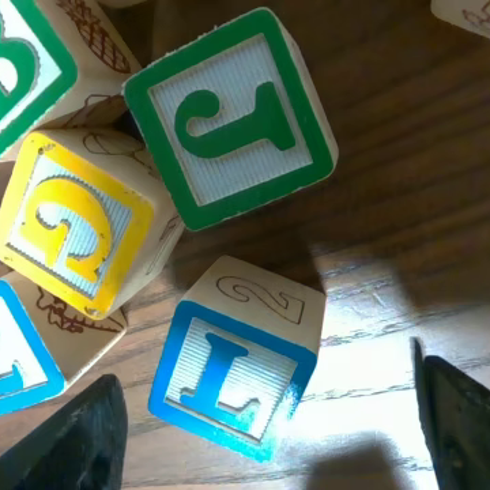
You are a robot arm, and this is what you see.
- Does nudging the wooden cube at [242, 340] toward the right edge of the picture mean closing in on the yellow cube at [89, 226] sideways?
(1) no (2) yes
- (1) no
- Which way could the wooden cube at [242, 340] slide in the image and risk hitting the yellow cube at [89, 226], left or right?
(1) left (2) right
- (1) left
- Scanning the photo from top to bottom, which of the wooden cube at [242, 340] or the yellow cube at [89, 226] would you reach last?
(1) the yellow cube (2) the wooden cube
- (2) the wooden cube
